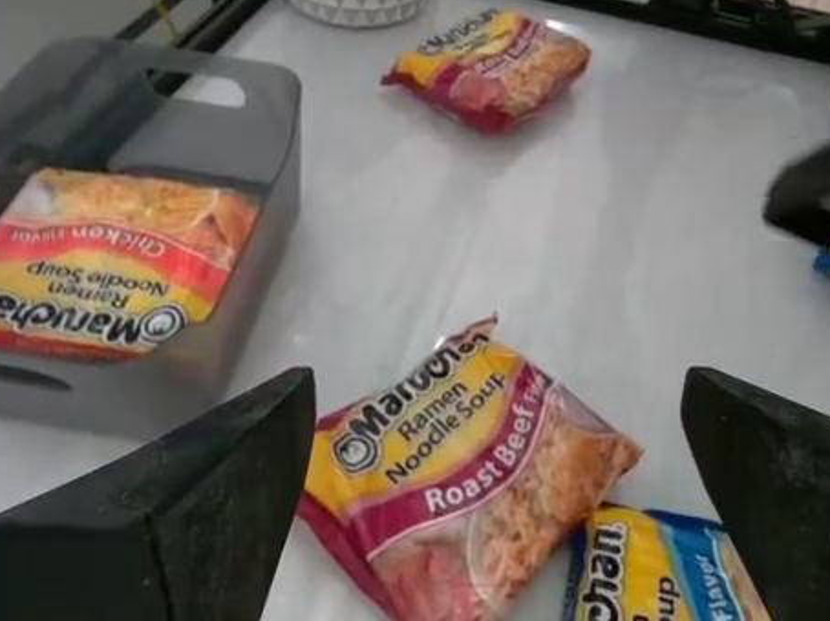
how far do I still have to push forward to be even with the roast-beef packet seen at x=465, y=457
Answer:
108 mm
